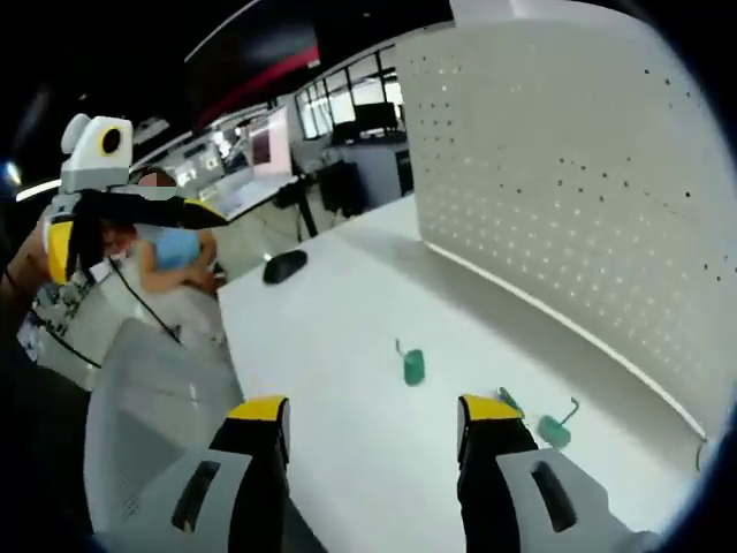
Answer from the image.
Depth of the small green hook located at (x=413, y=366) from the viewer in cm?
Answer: It's roughly 25.3 cm from the lens.
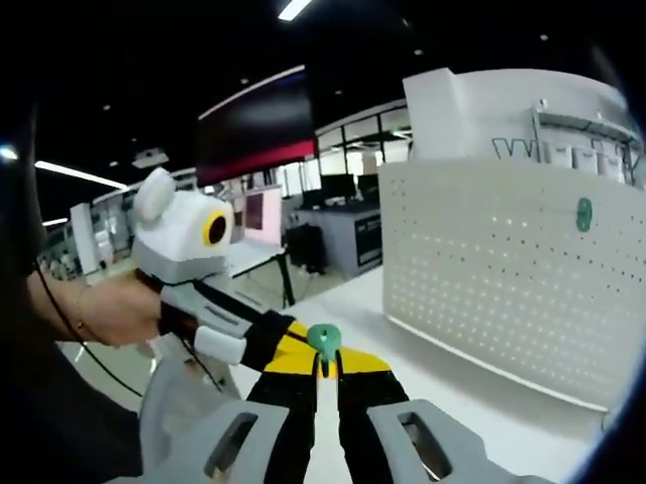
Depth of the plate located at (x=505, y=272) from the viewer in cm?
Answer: It's roughly 24.6 cm from the lens.
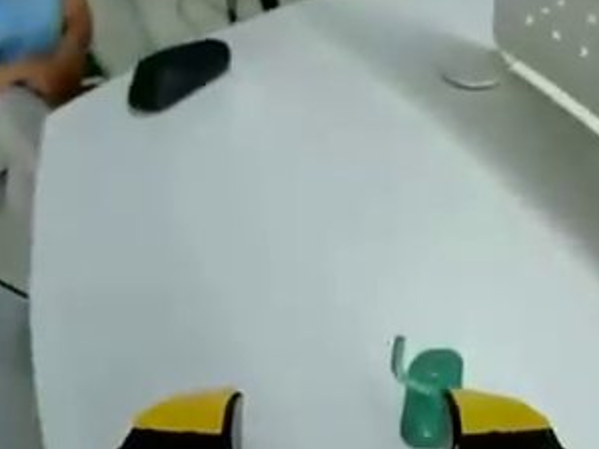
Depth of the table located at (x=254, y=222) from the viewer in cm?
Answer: It's roughly 24.3 cm from the lens.
